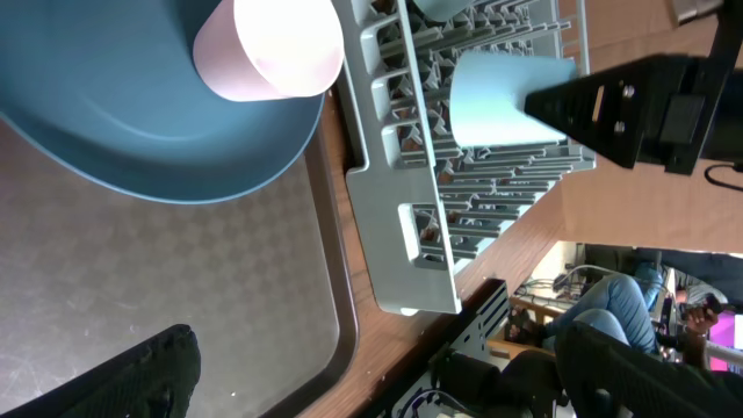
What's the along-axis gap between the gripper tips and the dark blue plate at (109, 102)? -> 6.3 in
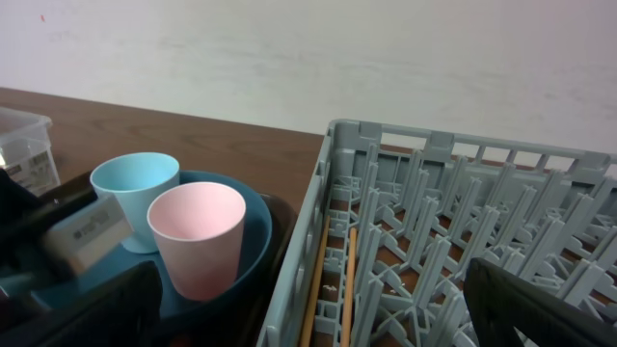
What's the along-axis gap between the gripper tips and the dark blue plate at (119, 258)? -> 6.7 in
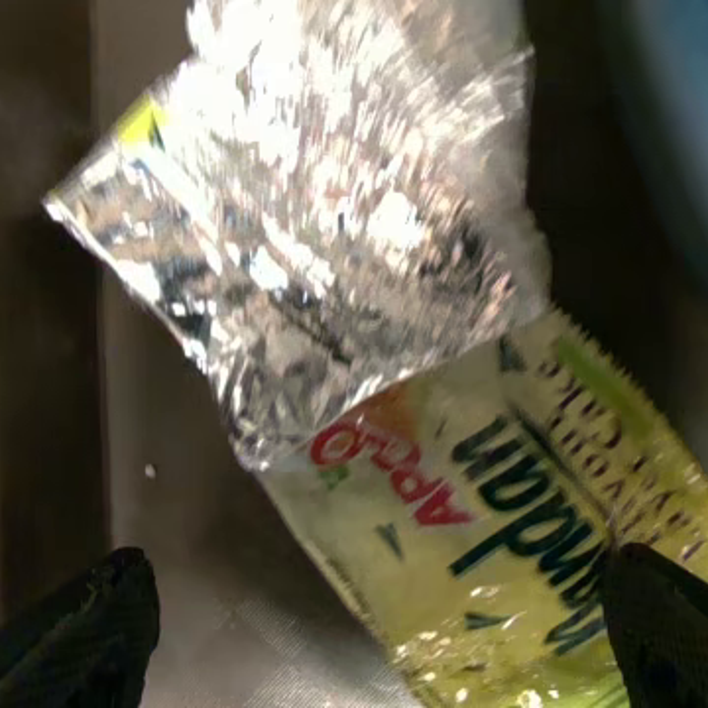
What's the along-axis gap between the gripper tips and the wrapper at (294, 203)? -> 1.1 in
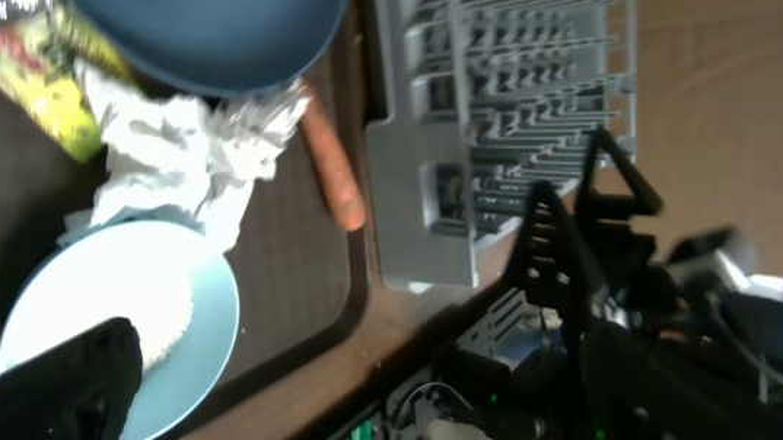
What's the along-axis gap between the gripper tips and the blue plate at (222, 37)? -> 10.1 in
